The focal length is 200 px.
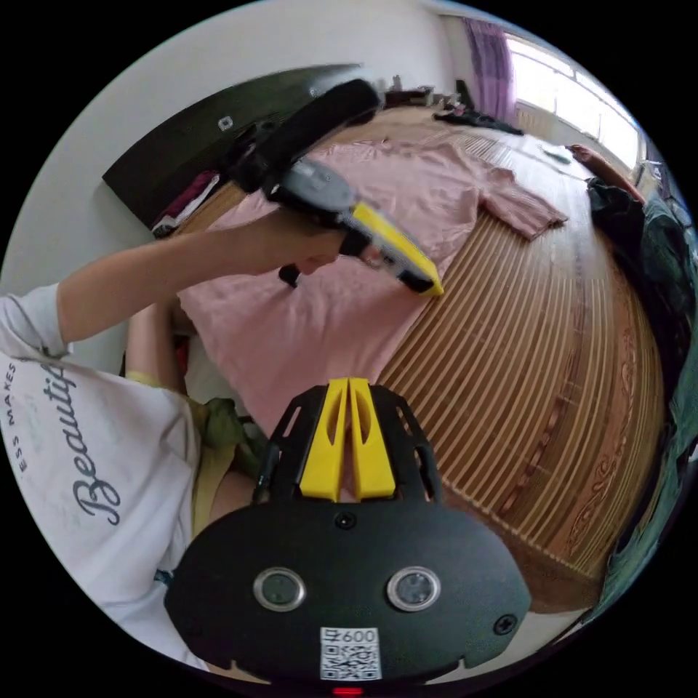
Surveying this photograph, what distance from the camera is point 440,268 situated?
300 mm

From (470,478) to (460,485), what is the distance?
14mm

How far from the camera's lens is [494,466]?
188 mm

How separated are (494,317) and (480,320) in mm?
25

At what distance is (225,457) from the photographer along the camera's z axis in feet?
1.618

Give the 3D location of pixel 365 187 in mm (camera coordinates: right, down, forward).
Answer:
(43, -444, 426)

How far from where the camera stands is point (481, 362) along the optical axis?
0.239m

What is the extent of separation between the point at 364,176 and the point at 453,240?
1.220ft

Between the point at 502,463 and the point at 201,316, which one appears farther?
the point at 201,316

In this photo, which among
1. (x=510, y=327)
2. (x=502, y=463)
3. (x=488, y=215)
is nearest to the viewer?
(x=502, y=463)

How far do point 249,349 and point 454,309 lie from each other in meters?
0.336

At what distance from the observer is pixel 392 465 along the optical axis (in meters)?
0.066

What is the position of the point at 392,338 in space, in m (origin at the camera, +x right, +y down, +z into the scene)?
(0.060, -0.027, 0.278)

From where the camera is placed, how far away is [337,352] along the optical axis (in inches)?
11.37

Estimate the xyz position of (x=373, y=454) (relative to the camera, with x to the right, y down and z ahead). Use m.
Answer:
(0.009, 0.035, 0.071)

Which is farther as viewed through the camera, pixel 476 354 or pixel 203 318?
pixel 203 318

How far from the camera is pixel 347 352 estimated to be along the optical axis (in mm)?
286

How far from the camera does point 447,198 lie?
36.0cm

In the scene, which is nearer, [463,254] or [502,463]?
[502,463]

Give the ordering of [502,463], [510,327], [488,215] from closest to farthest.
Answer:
1. [502,463]
2. [510,327]
3. [488,215]

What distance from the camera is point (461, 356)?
0.815 feet

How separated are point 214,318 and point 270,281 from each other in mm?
145

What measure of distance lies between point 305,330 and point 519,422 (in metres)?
0.331
